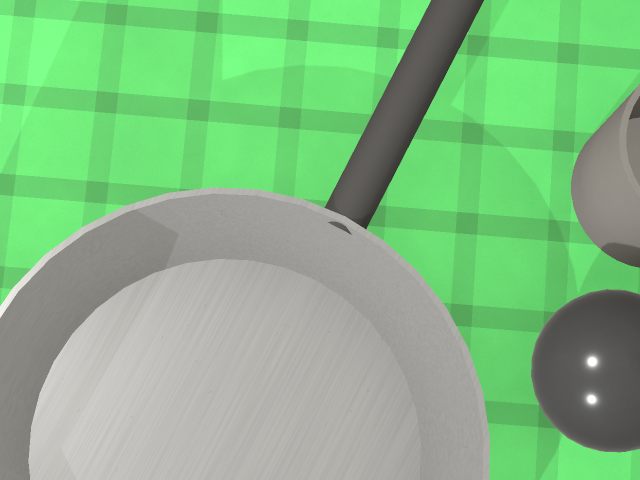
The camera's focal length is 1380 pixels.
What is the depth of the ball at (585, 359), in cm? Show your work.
True size ≈ 6.8 cm
Opposite edges: (585, 294), (585, 446)
Size in the image = 446 - 294 = 152 px
Distance from the camera = focal length * true size / size in the image = 1380 * 6.8 / 152 = 61.7 cm
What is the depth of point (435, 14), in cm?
63.3
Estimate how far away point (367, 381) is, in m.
0.662
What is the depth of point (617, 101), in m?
0.693
